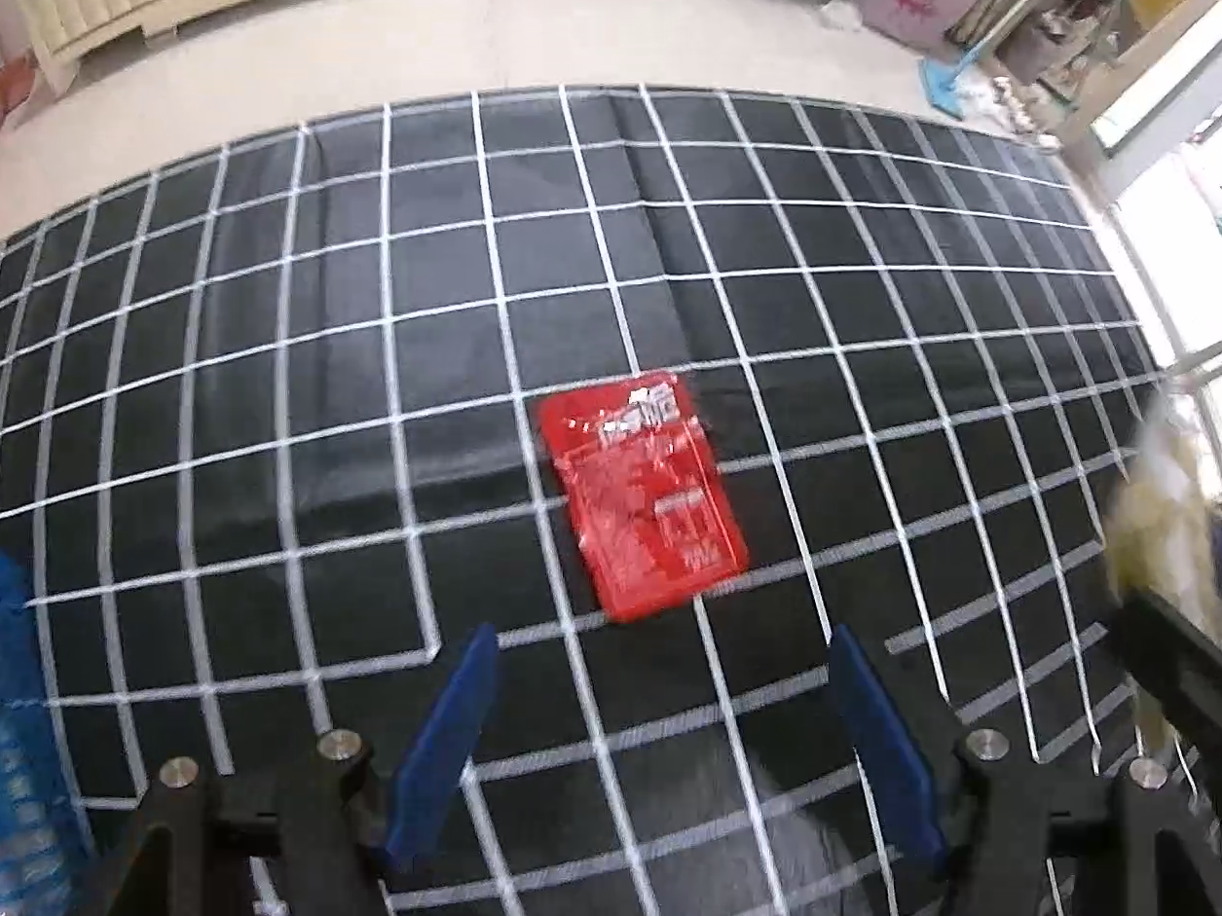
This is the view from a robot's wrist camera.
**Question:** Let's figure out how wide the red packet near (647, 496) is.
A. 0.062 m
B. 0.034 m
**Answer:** A.

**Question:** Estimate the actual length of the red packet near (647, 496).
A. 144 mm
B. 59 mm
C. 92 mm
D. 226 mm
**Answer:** C.

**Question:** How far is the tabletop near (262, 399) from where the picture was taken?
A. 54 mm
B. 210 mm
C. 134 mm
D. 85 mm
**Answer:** B.

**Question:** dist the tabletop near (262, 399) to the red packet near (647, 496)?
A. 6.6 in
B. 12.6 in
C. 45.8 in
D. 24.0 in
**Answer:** A.

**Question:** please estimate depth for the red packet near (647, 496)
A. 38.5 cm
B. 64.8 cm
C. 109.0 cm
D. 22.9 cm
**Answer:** D.

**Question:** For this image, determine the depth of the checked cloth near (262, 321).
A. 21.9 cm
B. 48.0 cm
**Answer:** A.

